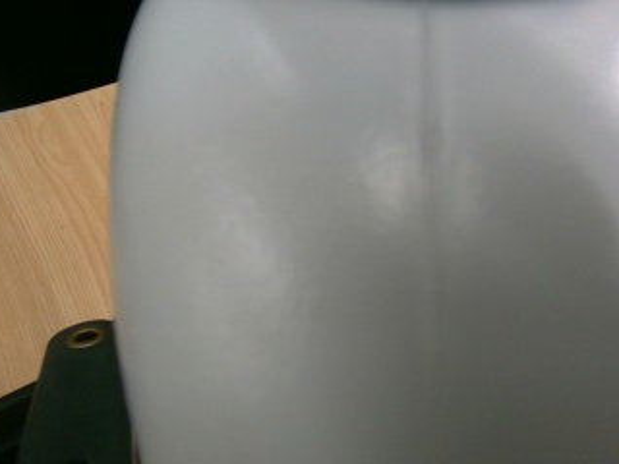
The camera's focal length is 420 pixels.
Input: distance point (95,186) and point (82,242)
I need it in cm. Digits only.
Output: 6.3
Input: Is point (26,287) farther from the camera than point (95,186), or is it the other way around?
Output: point (95,186)
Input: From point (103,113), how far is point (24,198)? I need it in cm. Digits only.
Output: 12.9
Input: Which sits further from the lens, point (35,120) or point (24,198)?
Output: point (35,120)
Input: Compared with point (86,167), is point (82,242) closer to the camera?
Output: Yes.
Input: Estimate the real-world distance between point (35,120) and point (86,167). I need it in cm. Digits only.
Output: 9.5
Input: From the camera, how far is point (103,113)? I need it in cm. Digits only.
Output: 43.0
